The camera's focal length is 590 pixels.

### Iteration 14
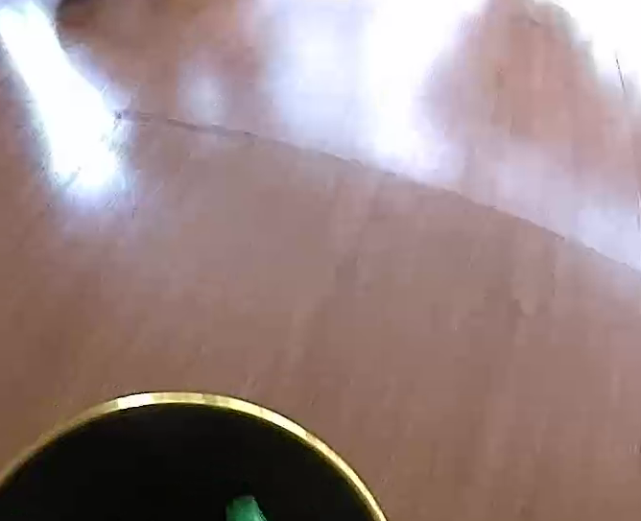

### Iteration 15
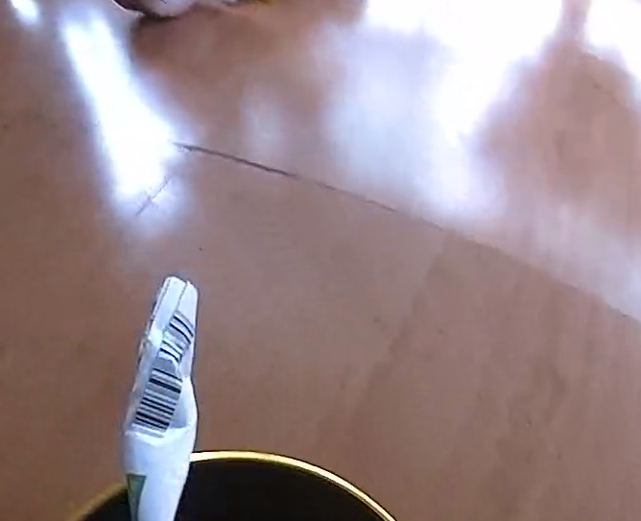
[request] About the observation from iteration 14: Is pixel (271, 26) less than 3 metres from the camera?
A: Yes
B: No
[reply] A: Yes
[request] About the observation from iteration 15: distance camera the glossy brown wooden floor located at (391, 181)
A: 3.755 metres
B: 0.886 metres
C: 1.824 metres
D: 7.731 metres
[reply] B: 0.886 metres
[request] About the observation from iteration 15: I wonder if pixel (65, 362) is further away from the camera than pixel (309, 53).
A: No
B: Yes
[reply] A: No
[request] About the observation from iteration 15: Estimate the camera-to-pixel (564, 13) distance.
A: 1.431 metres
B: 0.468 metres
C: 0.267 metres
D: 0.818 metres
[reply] A: 1.431 metres
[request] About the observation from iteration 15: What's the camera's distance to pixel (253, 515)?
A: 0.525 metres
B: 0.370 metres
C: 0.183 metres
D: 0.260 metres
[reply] B: 0.370 metres
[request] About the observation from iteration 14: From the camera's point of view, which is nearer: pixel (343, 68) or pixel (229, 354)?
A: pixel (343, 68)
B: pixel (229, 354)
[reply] B: pixel (229, 354)
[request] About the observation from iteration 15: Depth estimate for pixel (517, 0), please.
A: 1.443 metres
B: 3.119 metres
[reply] A: 1.443 metres
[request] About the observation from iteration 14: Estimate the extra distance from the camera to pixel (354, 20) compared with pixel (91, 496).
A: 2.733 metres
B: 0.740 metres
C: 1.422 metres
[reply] B: 0.740 metres
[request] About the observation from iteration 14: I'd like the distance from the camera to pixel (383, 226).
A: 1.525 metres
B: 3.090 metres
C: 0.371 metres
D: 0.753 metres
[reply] D: 0.753 metres
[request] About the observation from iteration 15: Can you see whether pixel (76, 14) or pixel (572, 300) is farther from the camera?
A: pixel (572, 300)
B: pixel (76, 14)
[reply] B: pixel (76, 14)
